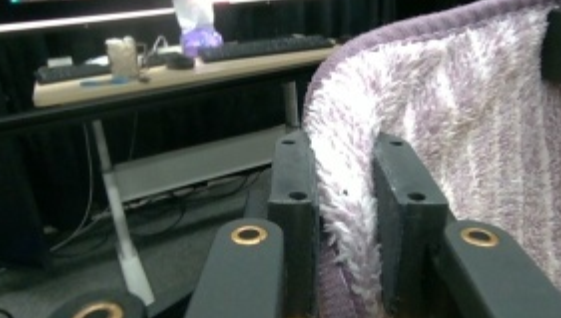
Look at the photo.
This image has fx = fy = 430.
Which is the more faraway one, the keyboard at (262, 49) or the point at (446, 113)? The keyboard at (262, 49).
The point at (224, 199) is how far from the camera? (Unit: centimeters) 207.2 cm.
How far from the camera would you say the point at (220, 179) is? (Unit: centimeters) 225.3 cm.
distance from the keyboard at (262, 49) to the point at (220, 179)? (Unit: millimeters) 990 mm.
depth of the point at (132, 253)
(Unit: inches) 63.8 in.
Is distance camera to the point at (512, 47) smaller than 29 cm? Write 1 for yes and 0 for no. 1
